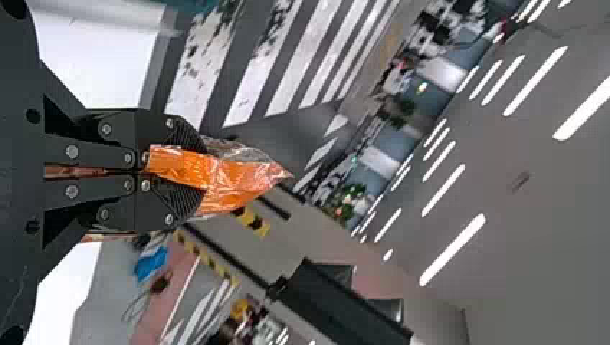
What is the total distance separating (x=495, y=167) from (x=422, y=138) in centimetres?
1015.2

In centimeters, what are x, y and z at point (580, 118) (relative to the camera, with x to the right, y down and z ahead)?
(280.9, -53.7, 315.4)

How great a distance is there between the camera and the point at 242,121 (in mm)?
2872

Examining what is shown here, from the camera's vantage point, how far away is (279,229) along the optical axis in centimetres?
267.3

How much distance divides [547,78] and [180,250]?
5759 mm

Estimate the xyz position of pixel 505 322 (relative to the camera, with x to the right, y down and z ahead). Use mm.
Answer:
(1524, 1156, 2349)

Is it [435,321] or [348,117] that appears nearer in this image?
[435,321]

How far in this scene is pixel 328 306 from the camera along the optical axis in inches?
66.81

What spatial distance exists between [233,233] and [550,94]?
465.2 cm

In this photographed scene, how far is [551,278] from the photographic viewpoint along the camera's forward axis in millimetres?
2207

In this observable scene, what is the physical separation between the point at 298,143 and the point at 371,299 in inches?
143.26

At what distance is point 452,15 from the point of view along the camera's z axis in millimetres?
8398

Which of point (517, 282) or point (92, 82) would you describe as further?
point (517, 282)

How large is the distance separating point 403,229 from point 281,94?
504.6 centimetres

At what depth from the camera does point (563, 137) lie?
3241 mm

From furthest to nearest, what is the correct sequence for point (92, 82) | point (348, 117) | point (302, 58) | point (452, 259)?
1. point (348, 117)
2. point (452, 259)
3. point (302, 58)
4. point (92, 82)

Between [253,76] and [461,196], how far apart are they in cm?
400.6

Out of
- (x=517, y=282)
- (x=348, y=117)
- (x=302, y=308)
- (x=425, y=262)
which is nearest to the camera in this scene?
(x=302, y=308)

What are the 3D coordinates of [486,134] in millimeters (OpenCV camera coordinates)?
(3432, -695, 5855)

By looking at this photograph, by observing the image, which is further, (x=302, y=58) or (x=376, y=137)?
(x=376, y=137)

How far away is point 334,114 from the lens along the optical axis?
254.49 inches

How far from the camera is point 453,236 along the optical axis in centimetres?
424.3

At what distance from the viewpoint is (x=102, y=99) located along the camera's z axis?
517 mm
